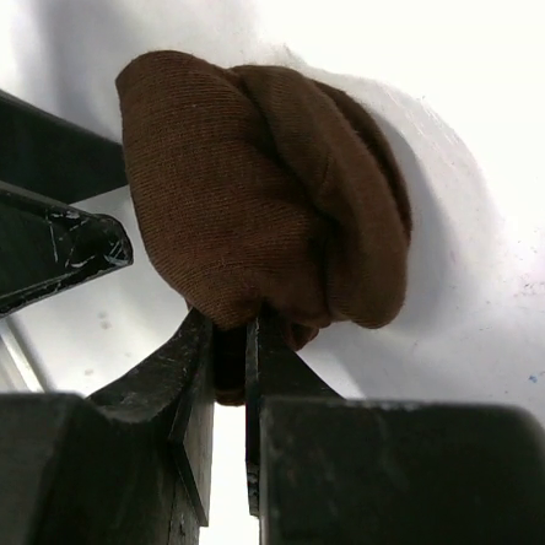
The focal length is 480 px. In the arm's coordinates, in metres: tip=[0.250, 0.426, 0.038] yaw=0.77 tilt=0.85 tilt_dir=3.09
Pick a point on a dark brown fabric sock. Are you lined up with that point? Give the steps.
Dark brown fabric sock: pixel (269, 192)
Where the gripper would land if lowered vertically: (279, 286)
Offset right in the image ≈ 0.018 m, after correcting for the viewing angle (in raw pixels, the point is left of the landing spot)
Offset up in the image ≈ 0.038 m
Image right, in the arm's axes = (cos(yaw), sin(yaw)) = (cos(0.77), sin(0.77)) = (0.718, 0.696)
Image up, in the arm's axes = (-sin(yaw), cos(yaw)) = (-0.696, 0.718)
Move = offset right × image right + offset up × image up = 0.018 × (0.718, 0.696) + 0.038 × (-0.696, 0.718) = (-0.014, 0.040) m
Goal = tip + move = (0.250, 0.426) + (-0.014, 0.040) = (0.236, 0.466) m
Distance to move = √((-0.014)² + 0.040²) = 0.042 m
Lined up (within 0.02 m)? 0.042 ≥ 0.02, so no
